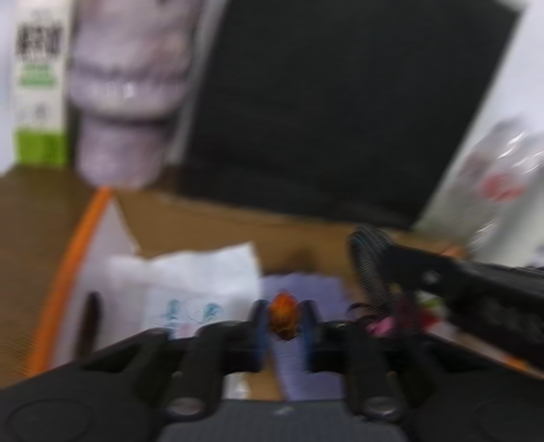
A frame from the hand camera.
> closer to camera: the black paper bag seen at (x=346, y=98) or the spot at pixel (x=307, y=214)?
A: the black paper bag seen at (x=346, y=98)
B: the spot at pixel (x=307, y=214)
A
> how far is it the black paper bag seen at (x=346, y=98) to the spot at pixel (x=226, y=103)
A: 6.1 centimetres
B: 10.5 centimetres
B
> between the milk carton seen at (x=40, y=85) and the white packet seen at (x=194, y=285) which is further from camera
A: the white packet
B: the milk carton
B
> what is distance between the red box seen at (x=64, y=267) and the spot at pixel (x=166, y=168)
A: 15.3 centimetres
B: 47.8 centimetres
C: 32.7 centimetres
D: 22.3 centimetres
D
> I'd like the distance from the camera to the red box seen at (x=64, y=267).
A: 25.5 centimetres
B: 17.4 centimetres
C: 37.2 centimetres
B
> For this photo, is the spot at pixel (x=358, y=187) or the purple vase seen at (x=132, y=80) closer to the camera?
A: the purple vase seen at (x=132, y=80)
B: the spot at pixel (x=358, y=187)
A
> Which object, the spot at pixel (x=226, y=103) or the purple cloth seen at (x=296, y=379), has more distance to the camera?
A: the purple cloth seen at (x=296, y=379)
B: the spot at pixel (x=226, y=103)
B
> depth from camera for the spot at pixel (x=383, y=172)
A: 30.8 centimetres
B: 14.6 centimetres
A
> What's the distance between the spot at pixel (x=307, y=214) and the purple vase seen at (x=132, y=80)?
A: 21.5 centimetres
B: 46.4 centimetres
A
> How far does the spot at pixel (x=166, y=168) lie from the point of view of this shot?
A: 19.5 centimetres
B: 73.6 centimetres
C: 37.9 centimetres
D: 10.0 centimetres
C
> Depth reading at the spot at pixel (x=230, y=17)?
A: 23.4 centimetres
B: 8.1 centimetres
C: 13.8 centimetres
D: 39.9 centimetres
A
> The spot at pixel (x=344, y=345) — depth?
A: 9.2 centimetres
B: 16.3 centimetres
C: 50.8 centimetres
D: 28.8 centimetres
A
